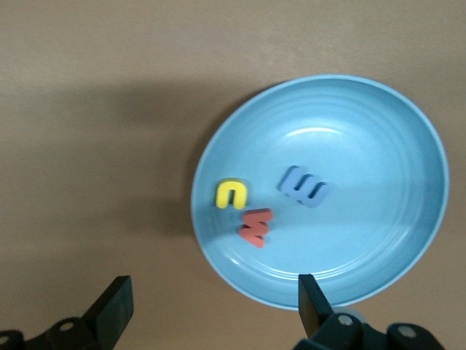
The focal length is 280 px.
**Find the gripper-frame vertical offset from the pointing axis to the yellow letter at (231, 184). In cm, please. Answer in a sentence.**
In the gripper frame, the yellow letter at (231, 184)'s up/down displacement from the approach line is 4.6 cm up.

**Fingertips: closer than 19 cm to the red letter at (256, 227)? (yes/no)**
yes

**how far is the blue letter at (304, 186) away from the gripper tips
In cm, please. Answer in a sentence.**
The blue letter at (304, 186) lies roughly 10.6 cm from the fingertips.

**How far to the left or right of where the gripper is pointing is the sky blue plate at (378, 240)? In cm, please. Answer in a sentence.**
Measured left/right from the fingertips, the sky blue plate at (378, 240) sits 13.8 cm right.

**how far till the fingertips are even with the yellow letter at (231, 184)
In cm, please. Answer in a sentence.**
To be level with the yellow letter at (231, 184), the gripper must still advance 6.8 cm.

**Sideways, where's the yellow letter at (231, 184) compared to the fingertips? In cm, please. Answer in a sentence.**
To line the gripper up with the yellow letter at (231, 184), it needs to move 0.9 cm right.

